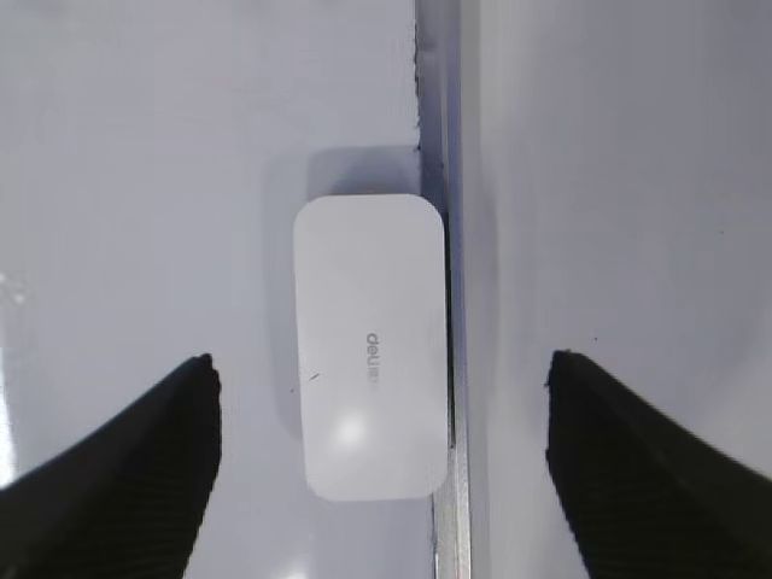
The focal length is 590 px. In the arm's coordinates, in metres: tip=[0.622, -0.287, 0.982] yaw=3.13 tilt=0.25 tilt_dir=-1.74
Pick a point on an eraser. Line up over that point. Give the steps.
Eraser: pixel (373, 345)
Where the gripper would land: (365, 276)
Gap right in the image: about 0.003 m
Gap up in the image: about -0.029 m
Image right, in the arm's axes = (cos(yaw), sin(yaw)) = (cos(3.13), sin(3.13)) = (-1.000, 0.012)
Image up, in the arm's axes = (-sin(yaw), cos(yaw)) = (-0.012, -1.000)
Move = gap right * image right + gap up * image up = 0.003 * (-1.000, 0.012) + (-0.029) * (-0.012, -1.000) = (-0.003, 0.029) m
Goal = tip + move = (0.622, -0.287) + (-0.003, 0.029) = (0.619, -0.258) m
Distance to move = sqrt((-0.003)^2 + 0.029^2) = 0.029 m
Lined up before moving (within 0.02 m)? 0.029 >= 0.02, so no
